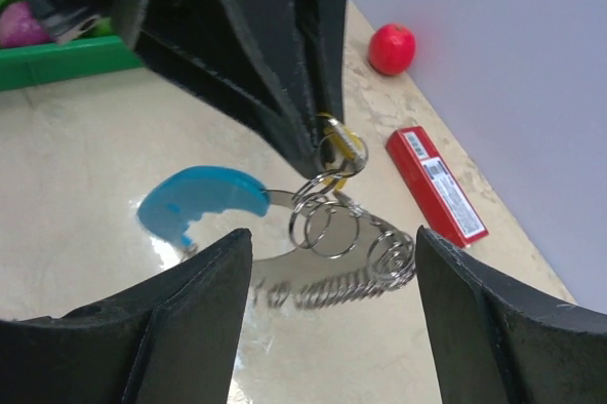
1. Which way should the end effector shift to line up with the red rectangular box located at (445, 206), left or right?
right
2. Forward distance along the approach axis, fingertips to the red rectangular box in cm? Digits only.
24.3
